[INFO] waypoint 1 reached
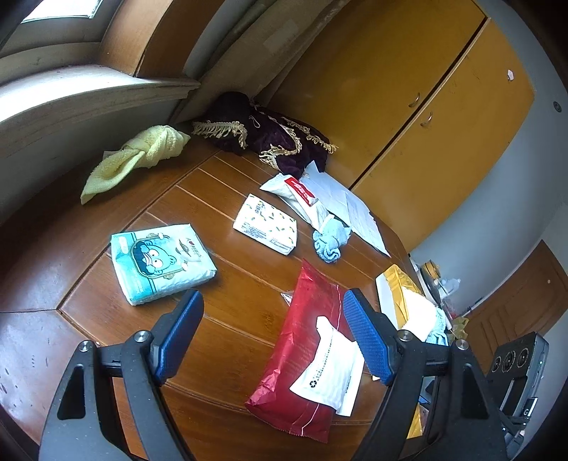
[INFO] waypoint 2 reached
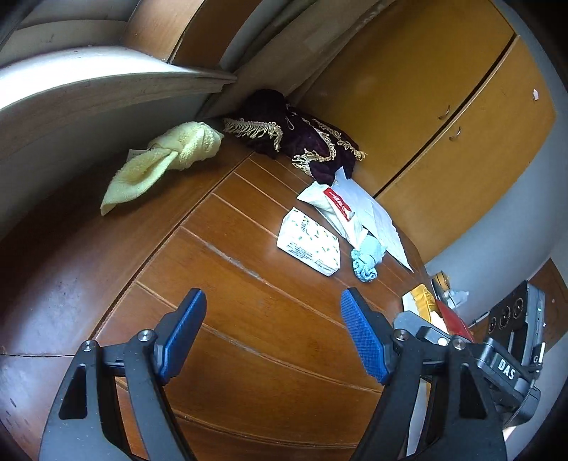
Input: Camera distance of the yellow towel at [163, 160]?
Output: 6.8 inches
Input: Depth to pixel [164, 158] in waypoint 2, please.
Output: 6.8 inches
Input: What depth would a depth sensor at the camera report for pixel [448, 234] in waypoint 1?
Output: 52.8 inches
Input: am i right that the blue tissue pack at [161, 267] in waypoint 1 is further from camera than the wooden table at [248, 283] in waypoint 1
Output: no
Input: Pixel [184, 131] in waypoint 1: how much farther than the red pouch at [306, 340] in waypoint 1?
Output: 7.1 inches
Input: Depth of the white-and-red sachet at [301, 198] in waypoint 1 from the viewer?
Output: 13.3 inches
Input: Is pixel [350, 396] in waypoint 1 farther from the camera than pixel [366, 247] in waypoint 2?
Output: no
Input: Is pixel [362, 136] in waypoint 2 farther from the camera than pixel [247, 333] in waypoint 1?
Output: yes
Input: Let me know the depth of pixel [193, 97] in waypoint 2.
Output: 9.7 inches
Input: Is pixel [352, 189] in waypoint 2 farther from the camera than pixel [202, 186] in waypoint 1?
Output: yes
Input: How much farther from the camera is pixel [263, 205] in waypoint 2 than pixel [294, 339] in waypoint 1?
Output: 4.0 inches
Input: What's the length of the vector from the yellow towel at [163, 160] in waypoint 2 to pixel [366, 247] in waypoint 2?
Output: 11.0 inches
